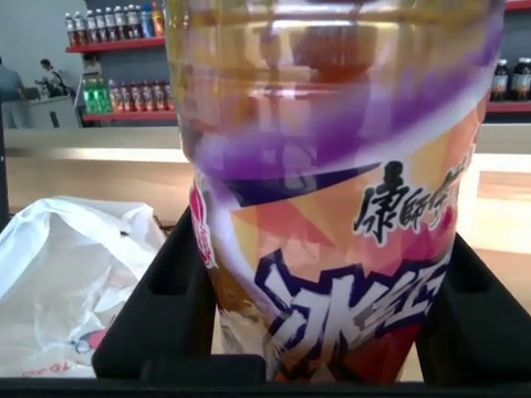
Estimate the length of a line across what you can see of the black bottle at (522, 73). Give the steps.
True size ≈ 17.2 cm
Opposite edges: (519, 99), (524, 58)
Size in the image = √((524 − 519)² + (99 − 58)²) = 41 px
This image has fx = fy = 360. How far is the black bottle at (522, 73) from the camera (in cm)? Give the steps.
Depth = focal length × true size / size in the image = 360 × 17.2 / 41 = 151.0 cm
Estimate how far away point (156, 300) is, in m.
0.077
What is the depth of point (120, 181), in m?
0.615
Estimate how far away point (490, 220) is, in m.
0.436
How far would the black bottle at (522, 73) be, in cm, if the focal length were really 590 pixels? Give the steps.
Depth = focal length × true size / size in the image = 590 × 17.2 / 41 = 247.5 cm
